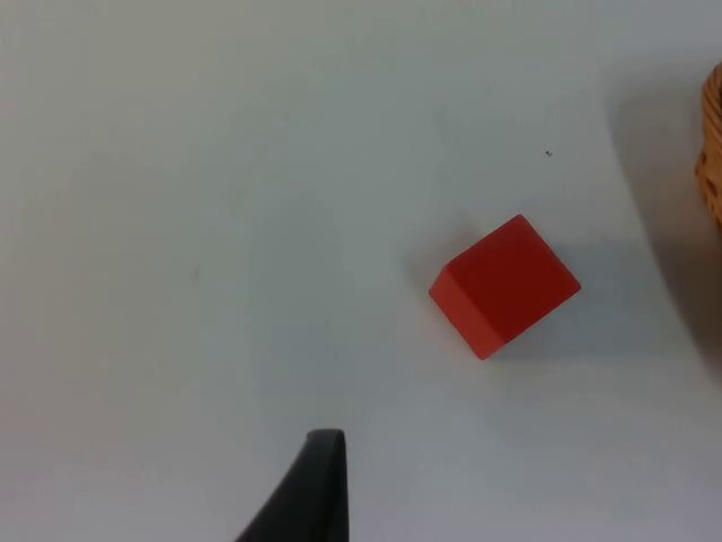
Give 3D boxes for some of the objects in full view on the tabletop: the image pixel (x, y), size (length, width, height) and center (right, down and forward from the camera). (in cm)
1. red cube: [508, 280]; [5.2, 4.7, 4.8]; [7.0, 1.2, 35.6] cm

